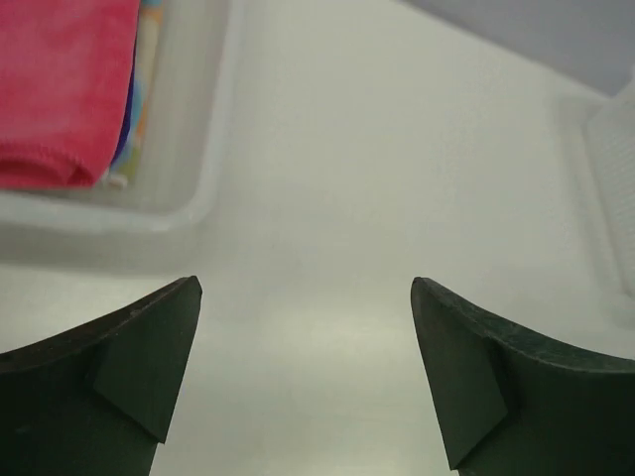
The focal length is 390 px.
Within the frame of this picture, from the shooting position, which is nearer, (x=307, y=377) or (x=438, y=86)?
(x=307, y=377)

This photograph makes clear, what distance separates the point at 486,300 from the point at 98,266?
1.308 feet

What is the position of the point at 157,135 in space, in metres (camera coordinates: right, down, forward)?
(-0.149, -0.099, 0.353)

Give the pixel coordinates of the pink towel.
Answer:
(60, 90)

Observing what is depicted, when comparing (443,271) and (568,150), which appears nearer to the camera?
(443,271)

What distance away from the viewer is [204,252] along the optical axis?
346 mm

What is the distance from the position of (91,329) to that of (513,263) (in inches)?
19.06

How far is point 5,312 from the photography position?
0.281 meters

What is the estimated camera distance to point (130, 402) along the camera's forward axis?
9.7 centimetres

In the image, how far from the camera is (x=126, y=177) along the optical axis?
32.0 centimetres

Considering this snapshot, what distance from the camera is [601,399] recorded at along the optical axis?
51 millimetres

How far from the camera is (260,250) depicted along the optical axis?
0.365 metres

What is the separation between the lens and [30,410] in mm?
64

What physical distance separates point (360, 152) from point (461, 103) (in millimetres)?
186

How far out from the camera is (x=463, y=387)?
0.325 feet

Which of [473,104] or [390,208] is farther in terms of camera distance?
[473,104]

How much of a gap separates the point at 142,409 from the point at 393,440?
319 millimetres

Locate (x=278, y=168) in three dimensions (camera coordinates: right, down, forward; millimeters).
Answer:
(-42, -76, 393)
